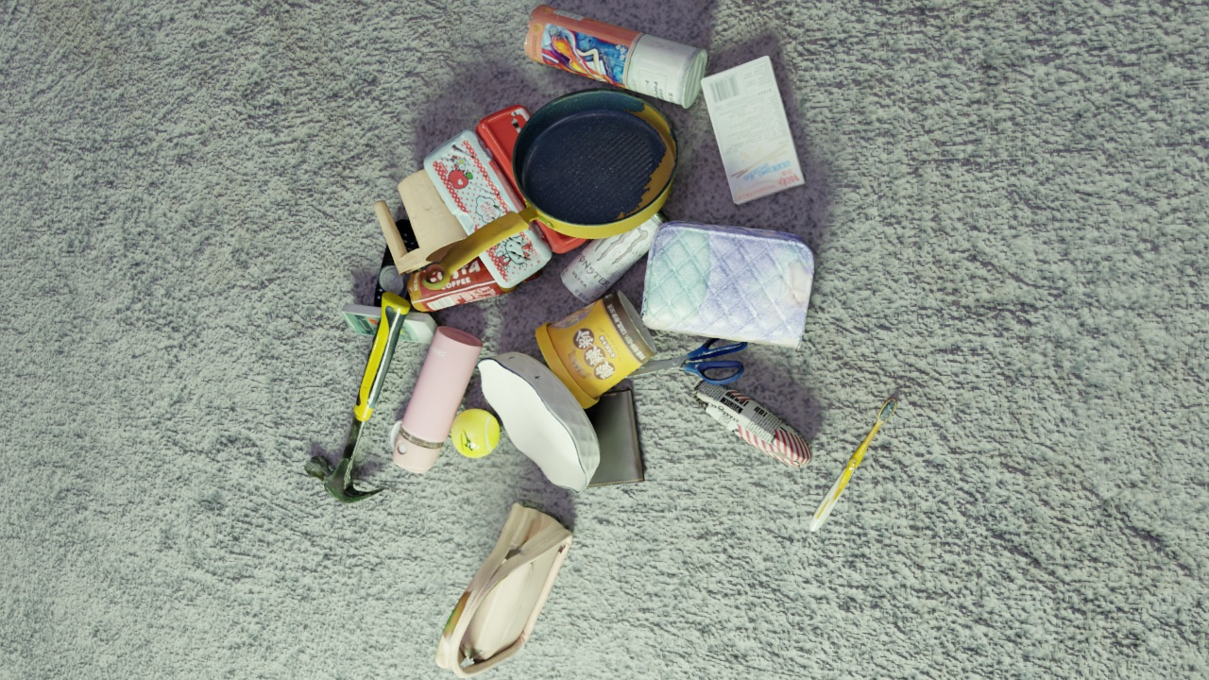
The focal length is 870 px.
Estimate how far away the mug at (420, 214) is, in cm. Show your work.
Endpoints: (379, 200), (423, 266)
Real size ≈ 10.5 cm
Size in pixels = √((423 - 379)² + (266 - 200)²) = 79 px
Distance from the camera = focal length × real size / size in pixels = 870 × 10.5 / 79 = 115.6 cm
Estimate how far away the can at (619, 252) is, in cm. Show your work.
Endpoints: (573, 295), (660, 212)
Real size ≈ 15.0 cm
Size in pixels = √((660 - 573)² + (295 - 212)²) = 120 px
Distance from the camera = focal length × real size / size in pixels = 870 × 15.0 / 120 = 108.8 cm
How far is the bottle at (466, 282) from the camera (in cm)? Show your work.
Endpoints: (415, 309), (513, 287)
Real size ≈ 13.3 cm
Size in pixels = √((513 - 415)² + (309 - 287)²) = 100 px
Distance from the camera = focal length × real size / size in pixels = 870 × 13.3 / 100 = 115.7 cm
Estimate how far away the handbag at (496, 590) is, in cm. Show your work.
Endpoints: (544, 513), (463, 677)
Real size ≈ 22.9 cm
Size in pixels = √((544 - 463)² + (677 - 513)²) = 183 px
Distance from the camera = focal length × real size / size in pixels = 870 × 22.9 / 183 = 108.9 cm
